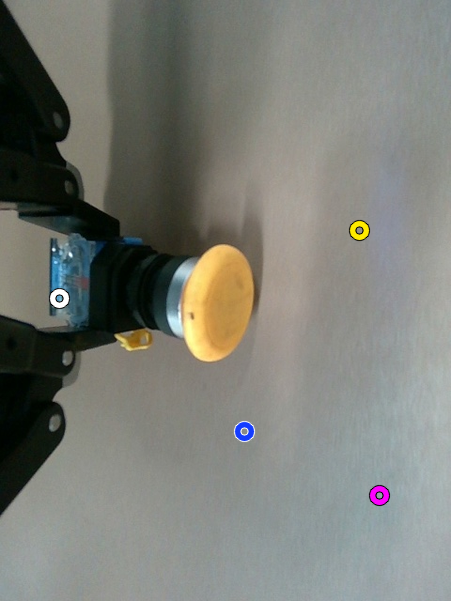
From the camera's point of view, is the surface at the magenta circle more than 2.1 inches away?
Yes
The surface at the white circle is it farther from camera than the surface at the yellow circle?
Yes
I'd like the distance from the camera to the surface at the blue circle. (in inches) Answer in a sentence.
The photo places the surface at the blue circle at a depth of 5.8 inches.
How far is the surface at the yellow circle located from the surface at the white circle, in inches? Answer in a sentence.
The surface at the white circle lies at a distance from the surface at the yellow circle of about 4.5 inches.
